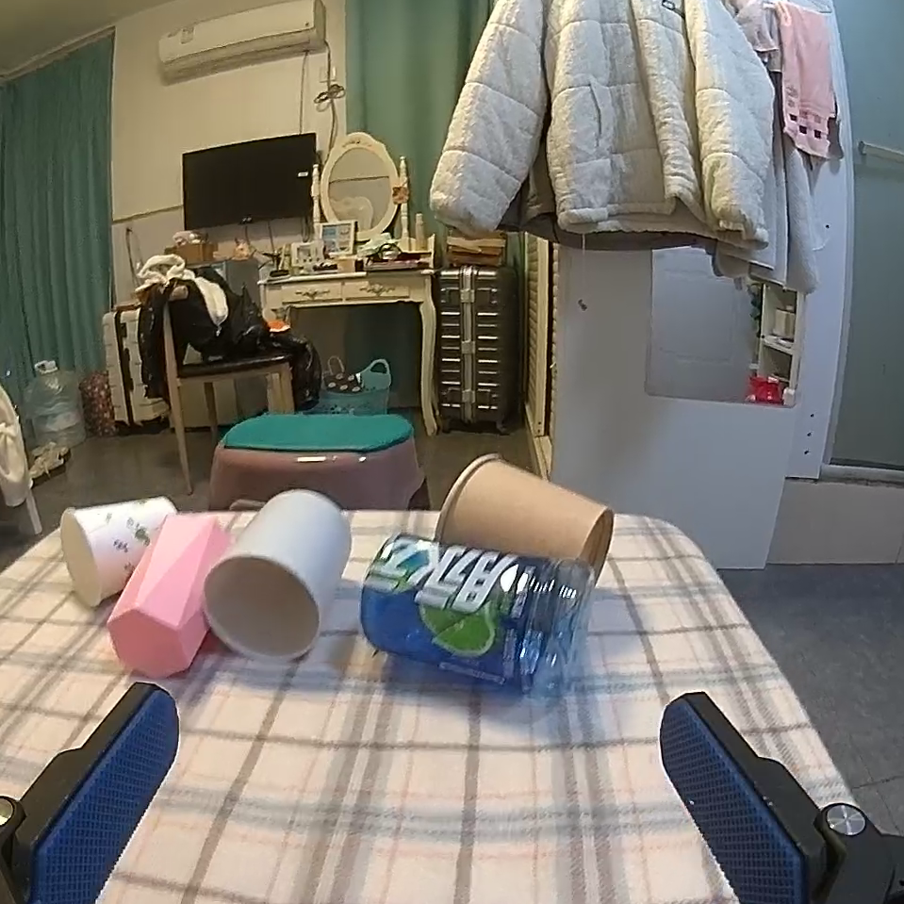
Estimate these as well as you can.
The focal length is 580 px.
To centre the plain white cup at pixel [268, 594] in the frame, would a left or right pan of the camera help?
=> left
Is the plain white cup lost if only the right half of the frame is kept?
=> yes
